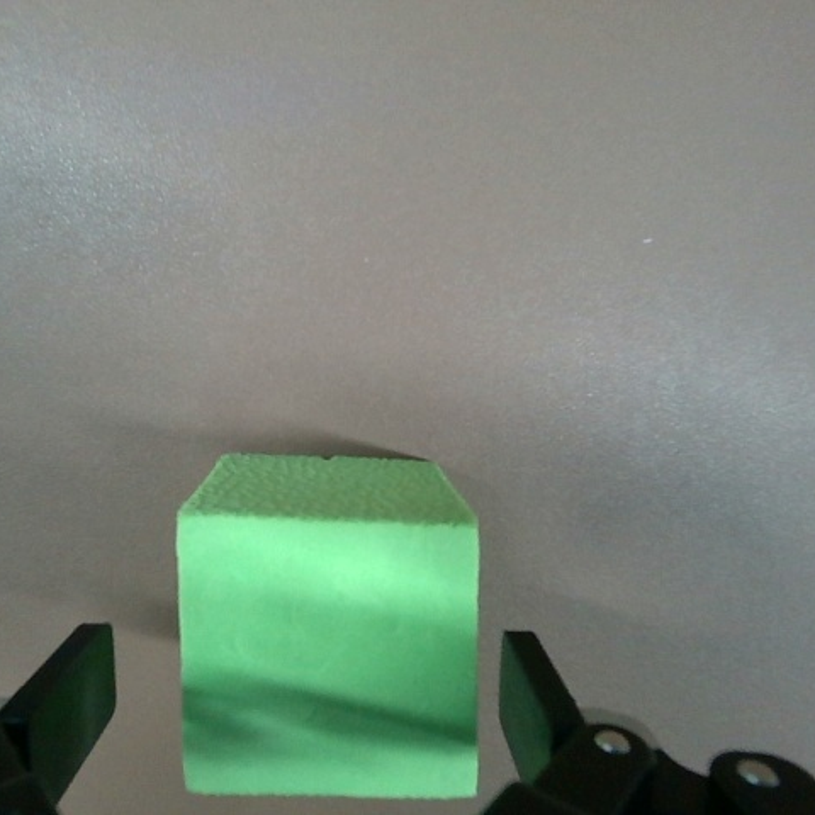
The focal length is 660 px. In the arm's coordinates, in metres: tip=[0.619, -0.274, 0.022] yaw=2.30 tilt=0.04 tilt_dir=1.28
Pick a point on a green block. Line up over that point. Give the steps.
Green block: pixel (326, 654)
Spot straight below the gripper: (308, 663)
Gap right in the image ~ 0.005 m
Gap up in the image ~ 0.018 m
Image right, in the arm's axes = (cos(yaw), sin(yaw)) = (cos(2.30), sin(2.30)) = (-0.666, 0.746)
Image up, in the arm's axes = (-sin(yaw), cos(yaw)) = (-0.746, -0.666)
Move = gap right * image right + gap up * image up = 0.005 * (-0.666, 0.746) + 0.018 * (-0.746, -0.666) = (-0.017, -0.008) m
New position = tip + move = (0.619, -0.274) + (-0.017, -0.008) = (0.602, -0.282) m
Length of the move = sqrt((-0.017)**2 + (-0.008)**2) = 0.019 m
Lined up to begin with (within 0.02 m)? 0.019 < 0.02, so yes
